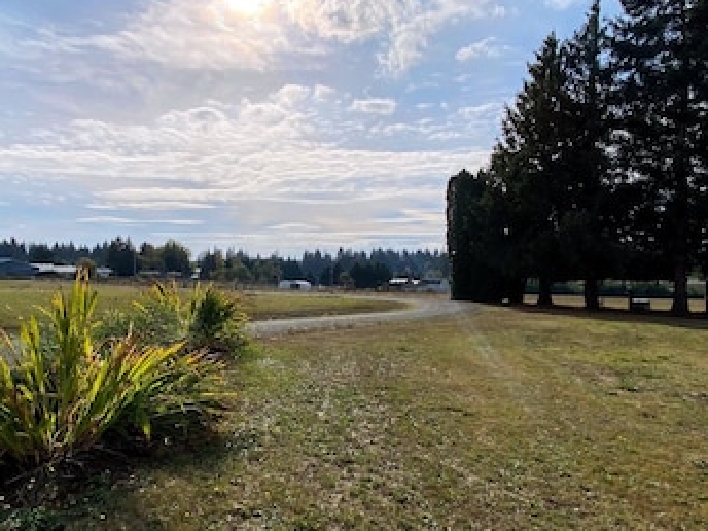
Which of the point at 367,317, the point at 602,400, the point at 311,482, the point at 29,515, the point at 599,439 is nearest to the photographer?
the point at 29,515

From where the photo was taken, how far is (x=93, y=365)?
14.1 ft

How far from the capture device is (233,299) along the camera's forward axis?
10194mm

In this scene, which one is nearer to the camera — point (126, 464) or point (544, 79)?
point (126, 464)

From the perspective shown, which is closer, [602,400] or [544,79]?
[602,400]

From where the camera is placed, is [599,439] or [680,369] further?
[680,369]

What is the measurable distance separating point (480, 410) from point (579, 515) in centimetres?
257

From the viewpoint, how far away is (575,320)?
61.2 feet

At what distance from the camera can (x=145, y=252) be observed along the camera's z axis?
6091 centimetres

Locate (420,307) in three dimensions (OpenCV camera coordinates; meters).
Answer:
(2.72, 1.88, 26.43)

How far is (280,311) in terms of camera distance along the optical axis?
20.0 m

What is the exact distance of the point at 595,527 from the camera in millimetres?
3468

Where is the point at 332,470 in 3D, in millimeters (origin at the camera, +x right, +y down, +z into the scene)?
(-165, 1453, 4244)

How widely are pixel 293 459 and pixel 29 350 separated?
2043 millimetres

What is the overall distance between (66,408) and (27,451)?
390 millimetres

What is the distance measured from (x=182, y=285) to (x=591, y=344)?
7902 mm

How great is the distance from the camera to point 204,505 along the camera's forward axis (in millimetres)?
3512

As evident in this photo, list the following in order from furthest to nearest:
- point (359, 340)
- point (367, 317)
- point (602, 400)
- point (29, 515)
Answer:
point (367, 317) > point (359, 340) > point (602, 400) > point (29, 515)

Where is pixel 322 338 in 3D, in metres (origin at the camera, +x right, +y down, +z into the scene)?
(-0.70, 1.53, 12.44)

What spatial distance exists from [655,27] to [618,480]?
23256 millimetres

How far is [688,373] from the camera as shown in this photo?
28.8ft

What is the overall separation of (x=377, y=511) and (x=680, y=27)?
24703 mm

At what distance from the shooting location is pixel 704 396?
726 cm
